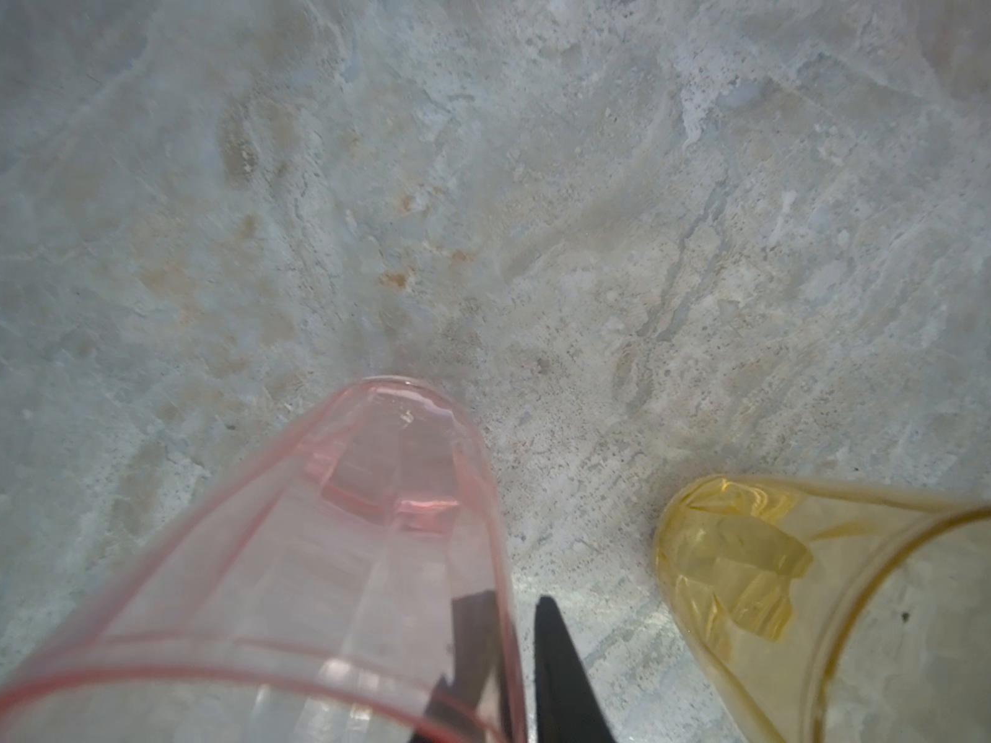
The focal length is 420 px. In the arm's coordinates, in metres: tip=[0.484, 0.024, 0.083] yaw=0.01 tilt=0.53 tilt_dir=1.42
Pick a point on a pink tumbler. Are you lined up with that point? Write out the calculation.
Pink tumbler: pixel (313, 615)
Where the gripper would land: (492, 532)
Error right in the image ≈ -0.065 m
Error up in the image ≈ -0.025 m
Image right, in the arm's axes = (cos(yaw), sin(yaw)) = (cos(0.01), sin(0.01)) = (1.000, 0.010)
Image up, in the arm's axes = (-sin(yaw), cos(yaw)) = (-0.010, 1.000)
Move = error right × image right + error up × image up = -0.065 × (1.000, 0.010) + (-0.025) × (-0.010, 1.000) = (-0.065, -0.026) m
Target = tip + move = (0.484, 0.024) + (-0.065, -0.026) = (0.419, -0.002) m
Distance to move = √((-0.065)² + (-0.026)²) = 0.070 m
Lined up (within 0.02 m)? 0.070 ≥ 0.02, so no
